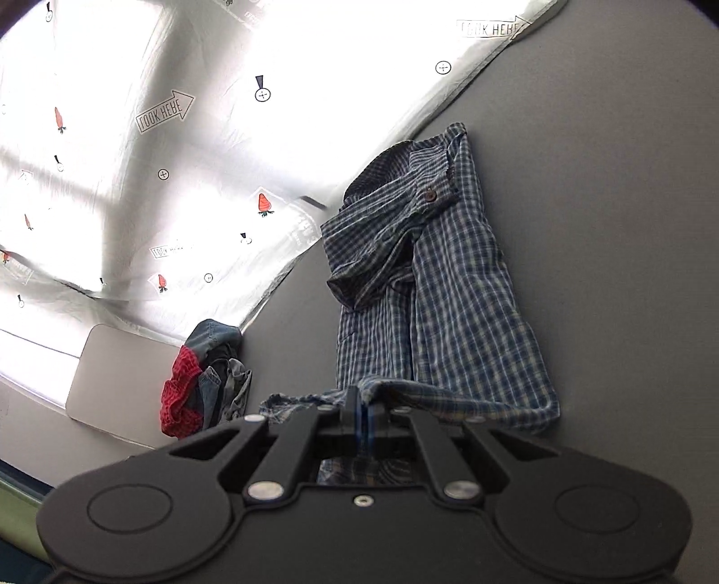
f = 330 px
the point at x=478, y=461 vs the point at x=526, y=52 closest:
the point at x=478, y=461
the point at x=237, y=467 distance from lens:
3 inches
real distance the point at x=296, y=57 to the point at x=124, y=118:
15 inches
